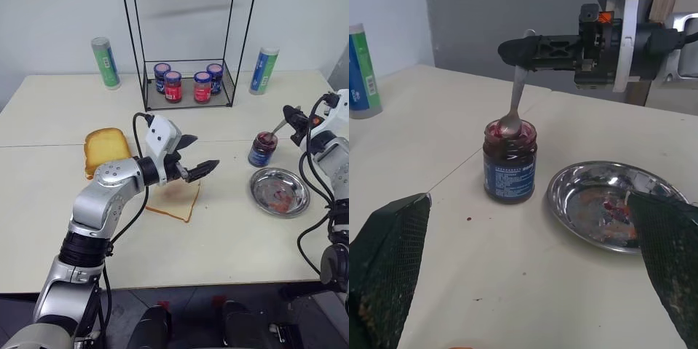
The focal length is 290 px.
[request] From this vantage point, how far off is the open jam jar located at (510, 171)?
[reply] Around 288 mm.
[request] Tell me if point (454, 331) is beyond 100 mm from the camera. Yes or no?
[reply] yes
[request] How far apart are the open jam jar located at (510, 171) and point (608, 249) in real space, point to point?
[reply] Approximately 117 mm.
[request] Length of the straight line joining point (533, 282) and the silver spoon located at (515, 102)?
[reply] Around 170 mm, point to point.
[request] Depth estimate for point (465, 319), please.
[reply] Estimated at 209 mm.
